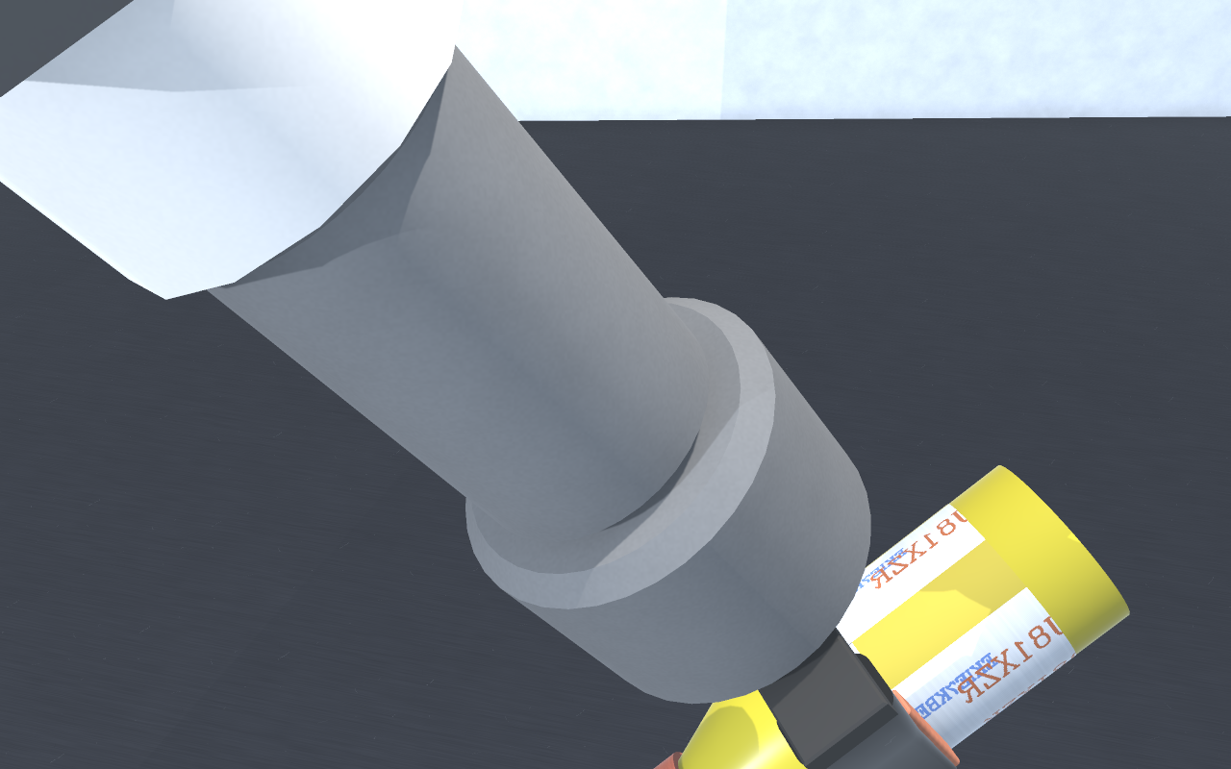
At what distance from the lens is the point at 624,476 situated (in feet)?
0.569

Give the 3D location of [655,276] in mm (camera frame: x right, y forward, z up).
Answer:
(63, 1839, 171)

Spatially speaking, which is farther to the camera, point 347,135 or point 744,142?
point 744,142

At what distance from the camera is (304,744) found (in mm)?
1182

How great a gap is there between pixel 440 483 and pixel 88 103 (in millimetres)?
1383

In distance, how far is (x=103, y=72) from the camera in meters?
0.110

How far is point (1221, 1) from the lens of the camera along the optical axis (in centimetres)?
211.6

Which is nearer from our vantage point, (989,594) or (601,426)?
(601,426)

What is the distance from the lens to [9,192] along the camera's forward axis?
6.738ft

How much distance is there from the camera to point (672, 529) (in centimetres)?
17.7

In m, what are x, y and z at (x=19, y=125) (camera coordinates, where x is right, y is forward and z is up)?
(-0.058, 0.114, 0.025)

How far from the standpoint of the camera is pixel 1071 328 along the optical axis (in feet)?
5.664

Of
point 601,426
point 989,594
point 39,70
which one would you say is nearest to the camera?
point 39,70

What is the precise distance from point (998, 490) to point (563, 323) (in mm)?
147

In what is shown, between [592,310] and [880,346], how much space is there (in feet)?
5.195

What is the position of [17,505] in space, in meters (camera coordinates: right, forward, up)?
(-0.747, 1.450, -0.151)

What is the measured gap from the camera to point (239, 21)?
0.371ft

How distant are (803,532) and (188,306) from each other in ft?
5.702

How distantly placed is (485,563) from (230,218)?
3.56 inches

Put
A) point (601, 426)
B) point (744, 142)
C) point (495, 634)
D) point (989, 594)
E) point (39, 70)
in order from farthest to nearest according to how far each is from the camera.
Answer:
1. point (744, 142)
2. point (495, 634)
3. point (989, 594)
4. point (601, 426)
5. point (39, 70)

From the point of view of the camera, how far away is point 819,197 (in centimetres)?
202.7

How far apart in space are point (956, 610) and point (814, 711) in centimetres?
6.6

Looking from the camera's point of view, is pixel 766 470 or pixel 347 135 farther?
pixel 766 470
